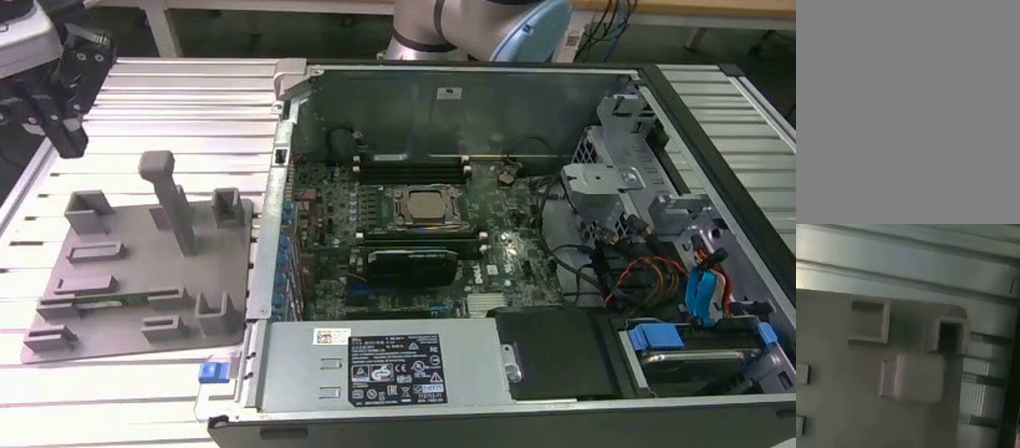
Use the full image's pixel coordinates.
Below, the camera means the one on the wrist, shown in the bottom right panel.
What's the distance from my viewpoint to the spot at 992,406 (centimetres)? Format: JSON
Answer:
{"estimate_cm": 38.4}
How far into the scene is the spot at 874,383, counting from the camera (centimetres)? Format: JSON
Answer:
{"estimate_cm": 35.7}
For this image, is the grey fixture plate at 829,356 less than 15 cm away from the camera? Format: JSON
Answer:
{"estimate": false}
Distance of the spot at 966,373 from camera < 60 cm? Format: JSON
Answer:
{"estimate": true}
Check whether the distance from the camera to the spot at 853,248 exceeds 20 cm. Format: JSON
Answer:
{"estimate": true}
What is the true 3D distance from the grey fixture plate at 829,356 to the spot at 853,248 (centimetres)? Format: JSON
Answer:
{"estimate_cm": 10.7}
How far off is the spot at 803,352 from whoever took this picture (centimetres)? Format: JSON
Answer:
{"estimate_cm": 34.8}
